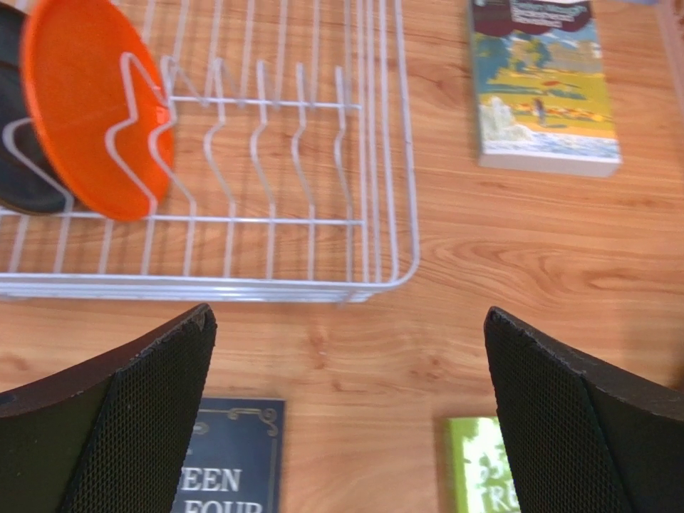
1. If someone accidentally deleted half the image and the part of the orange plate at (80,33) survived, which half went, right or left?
right
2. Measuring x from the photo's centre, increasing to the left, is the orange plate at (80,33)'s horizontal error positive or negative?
positive
